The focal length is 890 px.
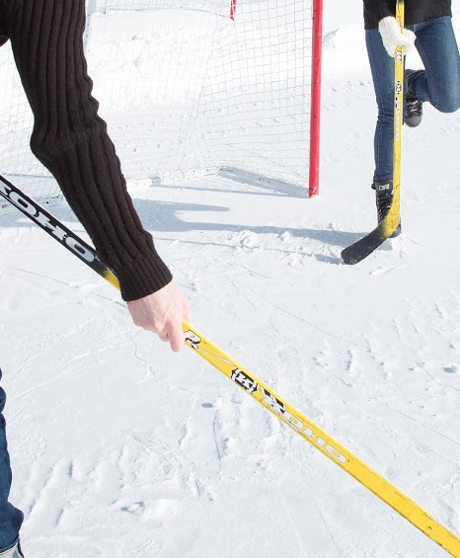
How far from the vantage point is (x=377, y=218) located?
4506mm

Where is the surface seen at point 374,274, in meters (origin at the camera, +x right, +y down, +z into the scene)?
(0.64, -0.02, 3.96)

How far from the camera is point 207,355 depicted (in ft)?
6.86

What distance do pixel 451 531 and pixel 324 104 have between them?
4757 millimetres

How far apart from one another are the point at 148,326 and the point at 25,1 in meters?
0.66

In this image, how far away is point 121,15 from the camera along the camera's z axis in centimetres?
839

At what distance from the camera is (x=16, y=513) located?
196 centimetres

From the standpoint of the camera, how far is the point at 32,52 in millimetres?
1553

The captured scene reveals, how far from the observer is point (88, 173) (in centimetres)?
164

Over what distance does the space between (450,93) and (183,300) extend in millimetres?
2814

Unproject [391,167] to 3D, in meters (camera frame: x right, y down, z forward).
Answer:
(0.77, -0.53, 4.22)

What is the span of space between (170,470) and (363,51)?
5780 millimetres

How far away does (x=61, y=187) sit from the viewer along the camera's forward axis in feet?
5.54

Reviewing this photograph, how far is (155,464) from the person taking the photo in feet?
8.99

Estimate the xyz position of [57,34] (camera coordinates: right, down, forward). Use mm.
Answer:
(-305, -432, 1550)

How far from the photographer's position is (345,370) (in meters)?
3.21
